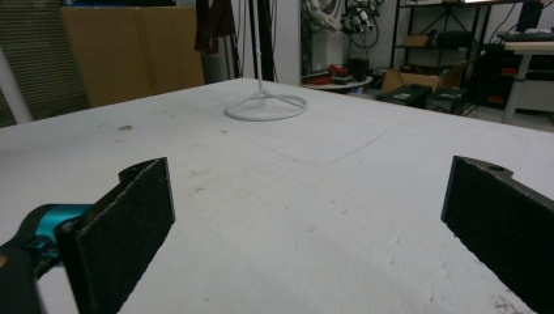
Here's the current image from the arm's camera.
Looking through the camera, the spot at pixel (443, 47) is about 2.7 m away.
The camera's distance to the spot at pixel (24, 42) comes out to 2.2 m.
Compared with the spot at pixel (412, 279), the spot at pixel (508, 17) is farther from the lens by 2.3 m.
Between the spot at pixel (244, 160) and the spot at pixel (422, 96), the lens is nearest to the spot at pixel (244, 160).
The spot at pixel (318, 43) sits 3.1 m from the camera.
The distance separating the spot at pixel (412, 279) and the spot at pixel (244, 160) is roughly 0.2 m.
